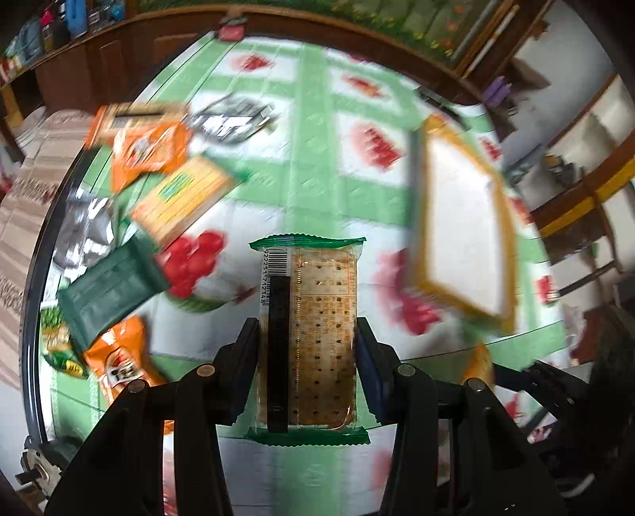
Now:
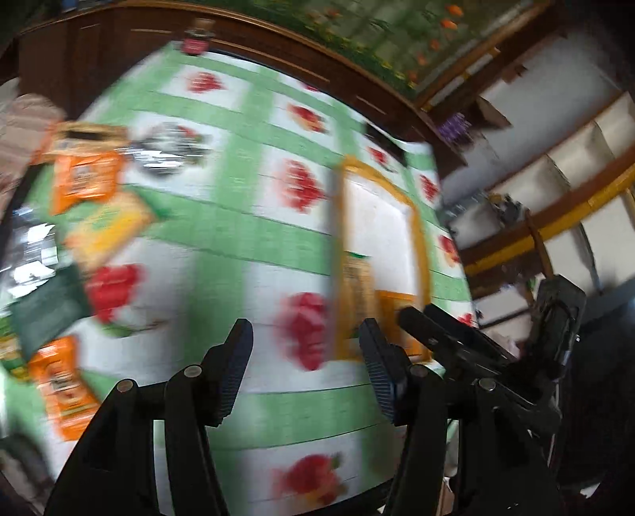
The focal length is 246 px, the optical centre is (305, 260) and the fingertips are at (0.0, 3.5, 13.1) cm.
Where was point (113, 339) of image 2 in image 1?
[192, 316]
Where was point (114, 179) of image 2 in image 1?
[180, 149]
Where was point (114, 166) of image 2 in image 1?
[178, 136]
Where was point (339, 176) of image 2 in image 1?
[421, 134]
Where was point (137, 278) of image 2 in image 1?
[220, 245]
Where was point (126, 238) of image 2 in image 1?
[205, 203]
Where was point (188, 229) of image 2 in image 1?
[274, 189]
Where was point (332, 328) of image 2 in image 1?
[435, 286]
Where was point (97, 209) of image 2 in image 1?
[165, 179]
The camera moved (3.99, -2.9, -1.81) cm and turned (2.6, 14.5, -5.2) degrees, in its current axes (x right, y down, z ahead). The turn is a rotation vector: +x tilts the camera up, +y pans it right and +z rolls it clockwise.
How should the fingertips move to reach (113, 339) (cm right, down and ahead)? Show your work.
In image 1: (192, 316)
Lens distortion: too large to triangulate
Depth by eye ≈ 15.3 cm
Right of the camera ≈ -16.3 cm
Down from the camera ≈ 6.7 cm
Offset = (right, down, depth) − fingertips = (-16.3, 6.7, 15.3) − (0.0, 3.5, 13.1) = (-16.3, 3.2, 2.2) cm
Between the fingers? no
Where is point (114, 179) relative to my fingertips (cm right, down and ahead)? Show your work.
In image 1: (180, 149)
Lens distortion: noticeable, but triangulation still works here
Corrected for the turn = (180, 149) rotated by (-2.6, -14.5, 5.2) degrees = (105, 128)
Shift in y = 128 − 179 = -51 px
Pixels from centre = 128 − 260 = -132 px
Depth = (focal length × move down − pixels from centre × move ahead) / shift = (246 × (-2.9) − (-132) × (-1.81)) / (-51) = (-713.4 − 238.92) / (-51) = -952.32 / (-51) = 18.7 cm
Right of the camera ≈ -19.9 cm
Down from the camera ≈ -8.5 cm
Offset = (right, down, depth) − fingertips = (-19.9, -8.5, 18.7) − (0.0, 3.5, 13.1) = (-19.9, -12.0, 5.6) cm
Between the fingers? no
